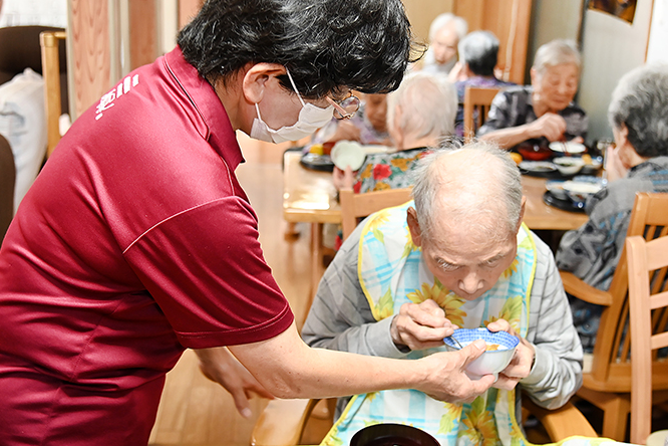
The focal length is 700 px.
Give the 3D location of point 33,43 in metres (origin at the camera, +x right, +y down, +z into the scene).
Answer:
(-1.88, -1.12, 4.45)

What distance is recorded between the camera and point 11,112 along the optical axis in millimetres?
3266

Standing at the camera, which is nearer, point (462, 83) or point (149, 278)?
point (149, 278)

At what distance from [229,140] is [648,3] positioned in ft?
11.4

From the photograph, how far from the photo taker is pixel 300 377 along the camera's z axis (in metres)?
1.03

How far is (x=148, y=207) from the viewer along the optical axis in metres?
0.90

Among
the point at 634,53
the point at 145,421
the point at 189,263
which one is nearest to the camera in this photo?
the point at 189,263

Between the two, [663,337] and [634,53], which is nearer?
[663,337]

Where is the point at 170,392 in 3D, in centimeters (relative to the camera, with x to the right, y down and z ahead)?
(-68, 71, 296)

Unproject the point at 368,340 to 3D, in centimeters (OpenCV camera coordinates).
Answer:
(7, 24, 142)

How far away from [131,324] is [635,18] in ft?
12.4

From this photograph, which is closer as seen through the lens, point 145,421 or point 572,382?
point 145,421

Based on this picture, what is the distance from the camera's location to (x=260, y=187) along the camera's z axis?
5.78 metres

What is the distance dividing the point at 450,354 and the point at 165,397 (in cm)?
200

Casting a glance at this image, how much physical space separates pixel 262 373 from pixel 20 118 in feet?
8.97

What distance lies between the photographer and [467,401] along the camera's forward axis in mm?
1272

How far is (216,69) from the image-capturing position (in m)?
1.00

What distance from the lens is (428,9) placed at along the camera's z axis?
297 inches

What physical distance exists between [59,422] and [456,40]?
478 cm

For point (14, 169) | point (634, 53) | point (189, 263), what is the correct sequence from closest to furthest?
point (189, 263) → point (14, 169) → point (634, 53)

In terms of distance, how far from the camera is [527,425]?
251 centimetres

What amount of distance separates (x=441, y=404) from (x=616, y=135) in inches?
55.9

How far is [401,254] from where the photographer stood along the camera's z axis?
1526mm
